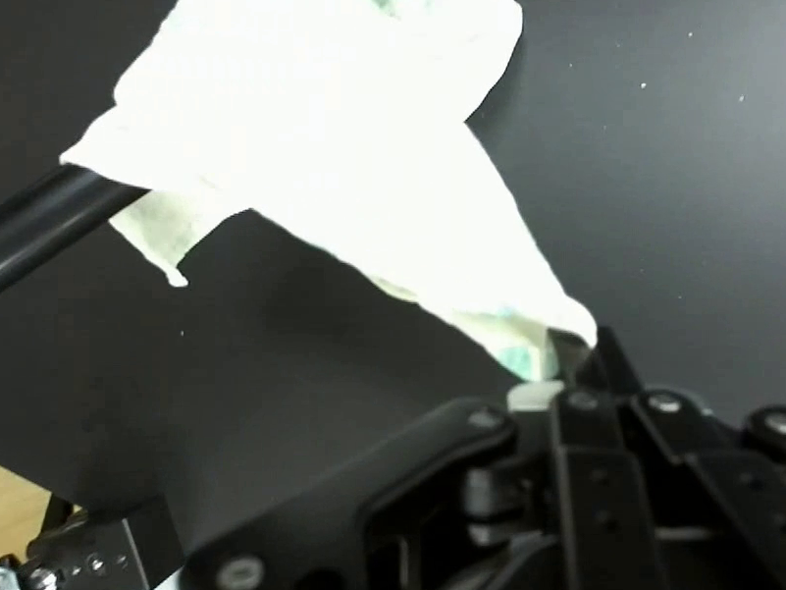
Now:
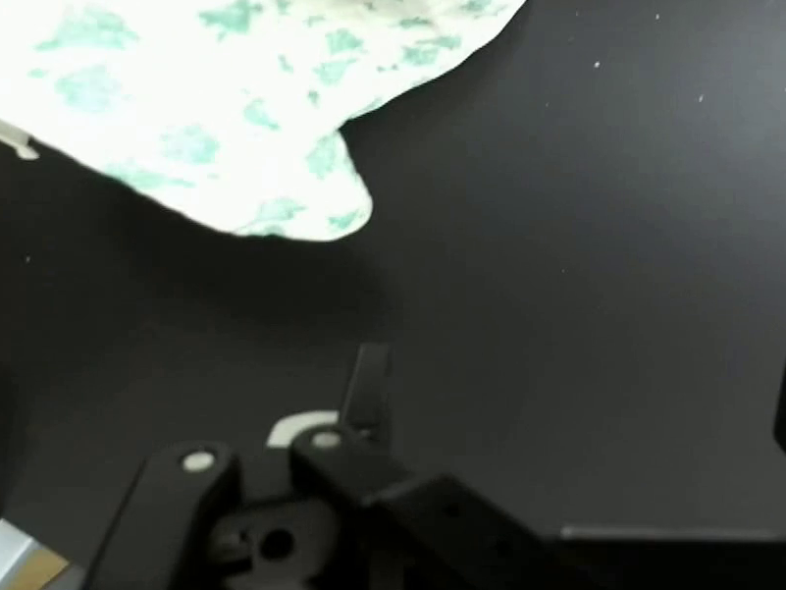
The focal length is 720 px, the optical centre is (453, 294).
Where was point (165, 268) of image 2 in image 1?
[295, 323]
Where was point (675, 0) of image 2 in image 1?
[703, 18]
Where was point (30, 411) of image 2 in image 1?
[199, 464]
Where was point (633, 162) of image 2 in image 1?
[689, 164]
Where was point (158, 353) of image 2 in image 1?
[299, 397]
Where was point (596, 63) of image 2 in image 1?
[641, 85]
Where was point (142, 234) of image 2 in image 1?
[272, 297]
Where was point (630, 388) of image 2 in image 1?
[721, 365]
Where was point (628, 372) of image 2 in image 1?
[717, 351]
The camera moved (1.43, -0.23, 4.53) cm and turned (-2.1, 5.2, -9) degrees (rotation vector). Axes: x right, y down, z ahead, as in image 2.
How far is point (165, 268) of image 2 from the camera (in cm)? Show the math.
Same point in image 1: (295, 323)
Lens distortion: small
With the camera's turn undone = (295, 323) rotated by (2.1, -5.2, 9) degrees = (225, 266)
Shift in x = 225 - 165 = 60 px
Pixels from centre = 225 - 453 = -228 px
Depth = (focal length * move right - pixels from centre * move ahead) / shift = (720 * 1.43 - (-228) * 4.53) / 60 = (1029.6 - (-1032.84)) / 60 = 2062.44 / 60 = 34.4 cm
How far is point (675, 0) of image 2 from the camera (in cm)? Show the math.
Same point in image 1: (703, 18)
Lens distortion: small
With the camera's turn undone = (703, 18) rotated by (2.1, -5.2, 9) degrees = (676, 33)
Shift in y = 33 - 0 = 33 px
Pixels from centre = 33 - 294 = -261 px
Depth = (focal length * move down - pixels from centre * move ahead) / shift = (720 * (-0.23) - (-261) * 4.53) / 33 = (-165.6 - (-1182.33)) / 33 = 1016.73 / 33 = 30.8 cm
